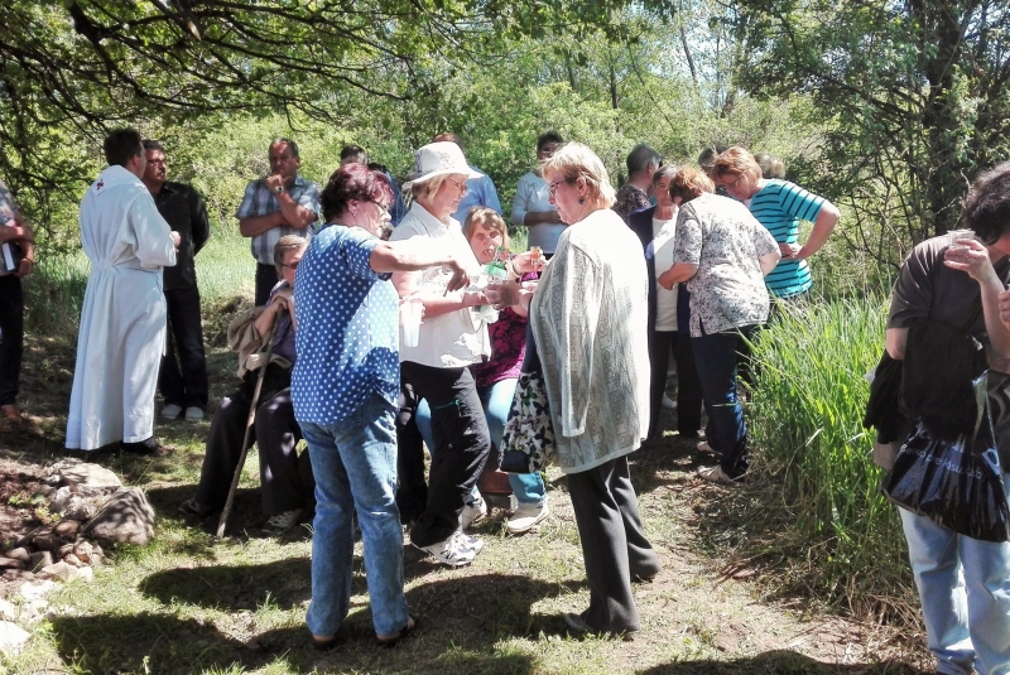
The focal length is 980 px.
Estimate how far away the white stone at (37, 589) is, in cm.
450.4
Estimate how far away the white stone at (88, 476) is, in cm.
565.6
